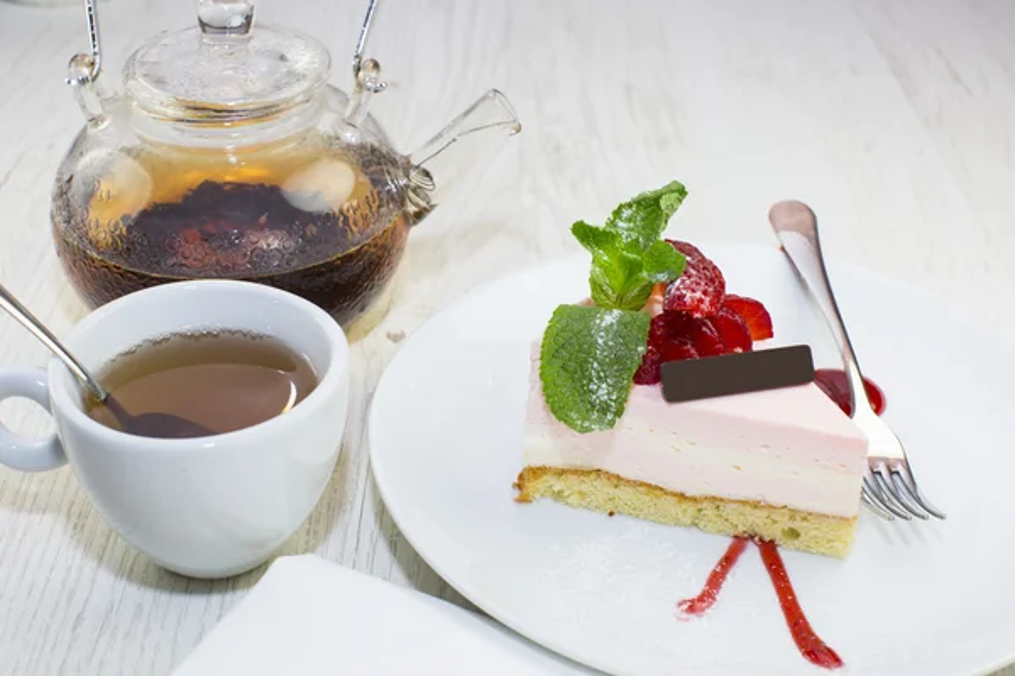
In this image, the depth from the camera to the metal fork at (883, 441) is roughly 0.578 meters.
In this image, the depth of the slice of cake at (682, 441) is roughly 0.570 meters.
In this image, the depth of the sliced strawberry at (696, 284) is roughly 0.575 meters.
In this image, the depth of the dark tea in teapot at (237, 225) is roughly 0.599 meters.
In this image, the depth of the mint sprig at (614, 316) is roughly 0.564 meters.
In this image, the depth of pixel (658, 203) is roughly 0.582 meters.
